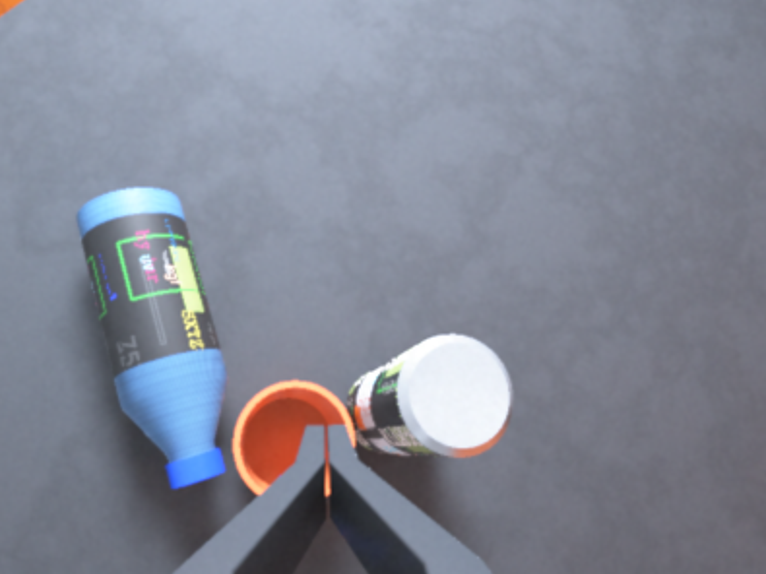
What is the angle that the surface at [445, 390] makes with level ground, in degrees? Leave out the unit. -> 0
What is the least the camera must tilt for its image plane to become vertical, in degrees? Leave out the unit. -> 69
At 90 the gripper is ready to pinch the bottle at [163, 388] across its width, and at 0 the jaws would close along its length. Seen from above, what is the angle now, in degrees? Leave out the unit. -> 74
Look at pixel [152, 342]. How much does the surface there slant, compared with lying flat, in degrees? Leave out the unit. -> 6
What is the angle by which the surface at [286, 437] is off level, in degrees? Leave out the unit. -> 0
